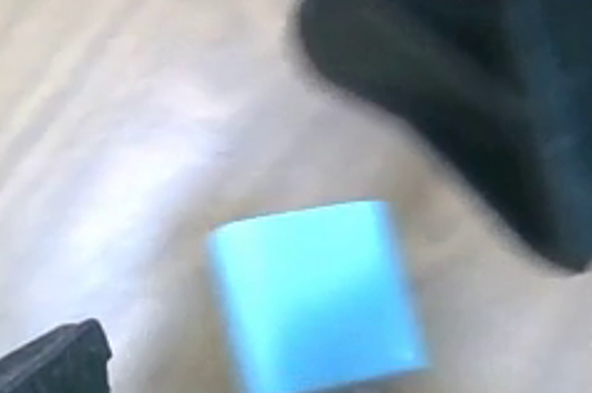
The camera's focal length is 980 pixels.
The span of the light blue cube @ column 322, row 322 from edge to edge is four centimetres.
